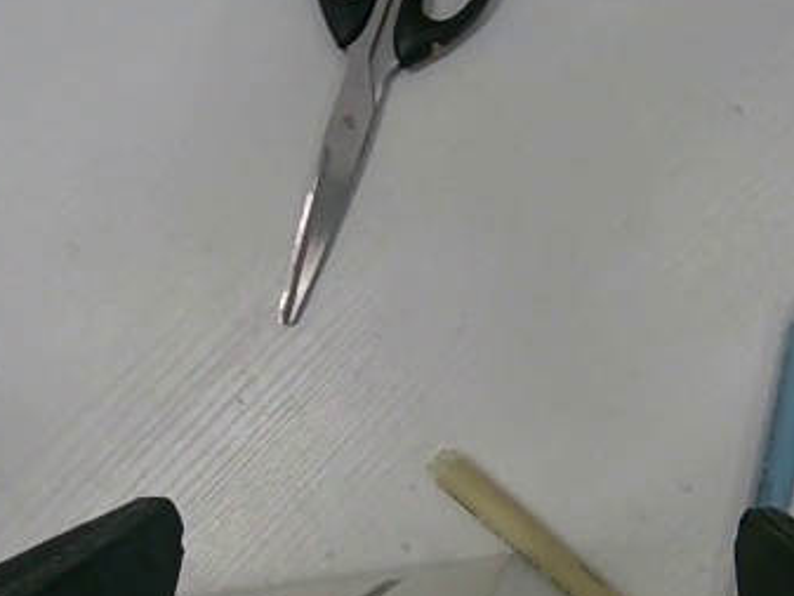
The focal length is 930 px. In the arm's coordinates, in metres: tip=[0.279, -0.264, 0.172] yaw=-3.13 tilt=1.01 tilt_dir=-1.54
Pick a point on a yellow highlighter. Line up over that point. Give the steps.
Yellow highlighter: at (465, 484)
Going straight down, the gripper lands at: (488, 529)
Gap right in the picture ≈ -0.008 m
Gap up in the picture ≈ 0.014 m
Picture right, in the arm's axes = (cos(yaw), sin(yaw)) = (cos(-3.13), sin(-3.13)) = (-1.000, -0.012)
Picture up, in the arm's axes = (-sin(yaw), cos(yaw)) = (0.012, -1.000)
Move = gap right × picture right + gap up × picture up = -0.008 × (-1.000, -0.012) + 0.014 × (0.012, -1.000) = (0.008, -0.014) m
New position = tip + move = (0.279, -0.264) + (0.008, -0.014) = (0.287, -0.278) m
Distance to move = √(0.008² + (-0.014)²) = 0.016 m
Lined up already (within 0.02 m)? 0.016 < 0.02, so yes
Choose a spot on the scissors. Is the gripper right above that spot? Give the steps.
Scissors: at (382, 24)
Going straight down, the gripper lands at: (488, 529)
Gap right in the picture ≈ -0.036 m
Gap up in the picture ≈ 0.169 m
Picture right, in the arm's axes = (cos(yaw), sin(yaw)) = (cos(-3.13), sin(-3.13)) = (-1.000, -0.012)
Picture up, in the arm's axes = (-sin(yaw), cos(yaw)) = (0.012, -1.000)
Move = gap right × picture right + gap up × picture up = -0.036 × (-1.000, -0.012) + 0.169 × (0.012, -1.000) = (0.038, -0.169) m
New position = tip + move = (0.279, -0.264) + (0.038, -0.169) = (0.317, -0.433) m
Distance to move = √(0.038² + (-0.169)²) = 0.173 m
Lined up (within 0.02 m)? 0.173 ≥ 0.02, so no
